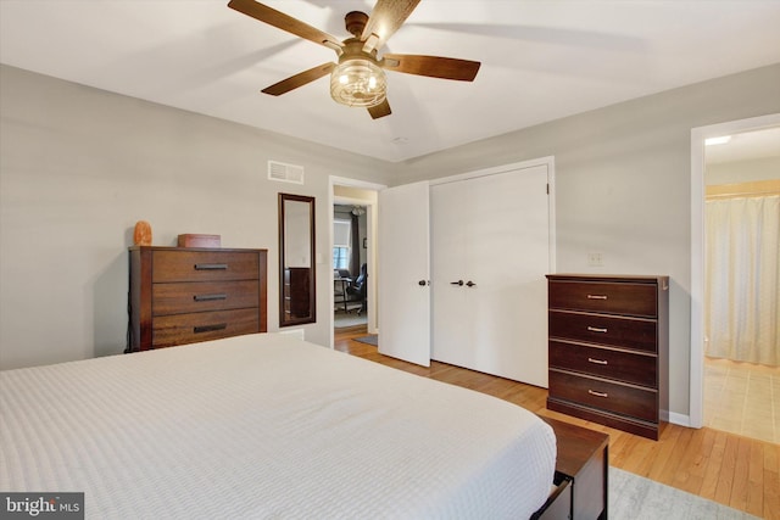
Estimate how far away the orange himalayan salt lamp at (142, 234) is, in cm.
256.1
